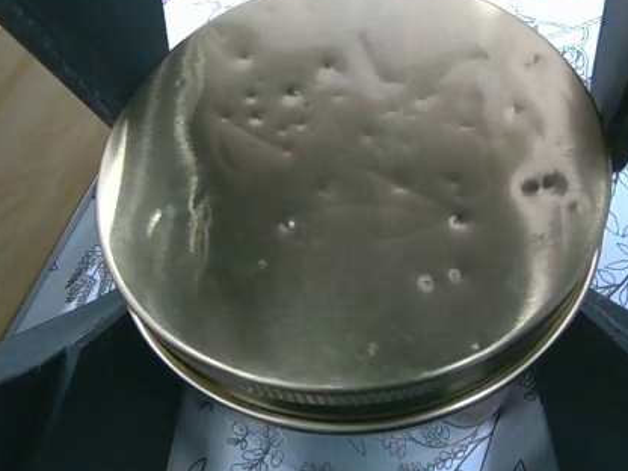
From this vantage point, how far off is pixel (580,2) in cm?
That's 20.5 centimetres.
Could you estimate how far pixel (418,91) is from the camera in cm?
About 9.4 centimetres from the camera.
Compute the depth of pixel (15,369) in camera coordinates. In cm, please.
Approximately 8.3 centimetres.
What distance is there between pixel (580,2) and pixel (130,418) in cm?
Around 20.0 centimetres.
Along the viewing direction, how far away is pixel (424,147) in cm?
About 8.9 centimetres from the camera.
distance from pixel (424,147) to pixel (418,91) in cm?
Roughly 1.1 centimetres in a straight line.
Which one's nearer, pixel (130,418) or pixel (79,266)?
I'd say pixel (130,418).
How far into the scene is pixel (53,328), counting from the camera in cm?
It's roughly 10.2 centimetres from the lens.
